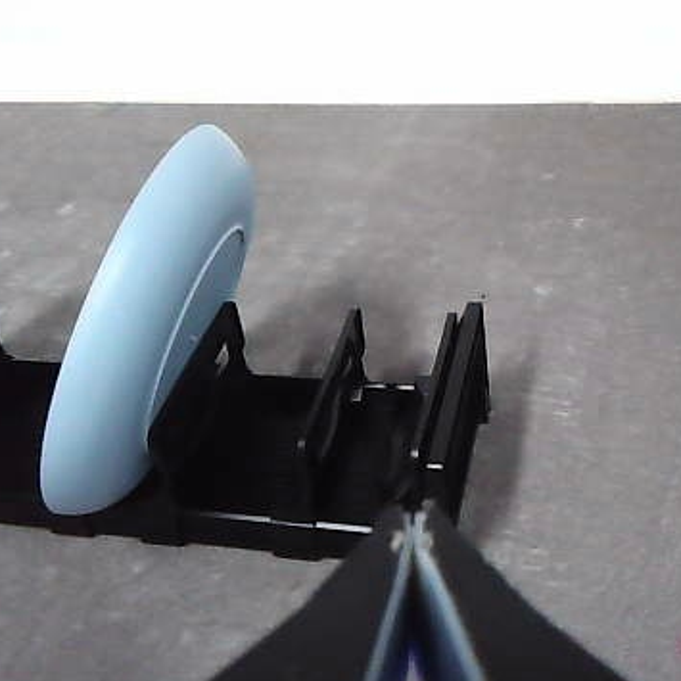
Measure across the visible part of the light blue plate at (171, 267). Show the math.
Real span ≈ 18.2 cm
Opposite edges: (53, 511), (233, 142)
Span in the image = √((233 − 53)² + (511 − 142)²) = 411 px
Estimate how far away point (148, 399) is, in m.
0.371
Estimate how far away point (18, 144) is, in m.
0.825
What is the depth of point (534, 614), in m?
0.095
